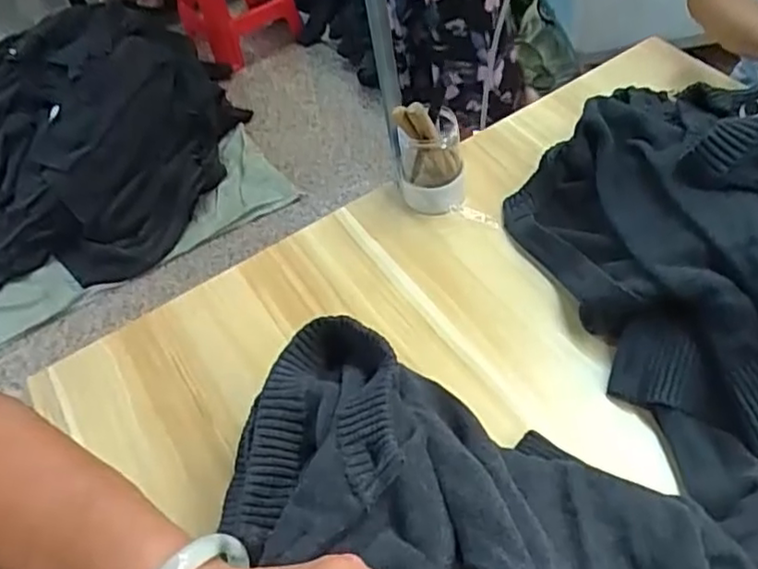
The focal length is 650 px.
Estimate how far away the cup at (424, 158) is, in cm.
79.0
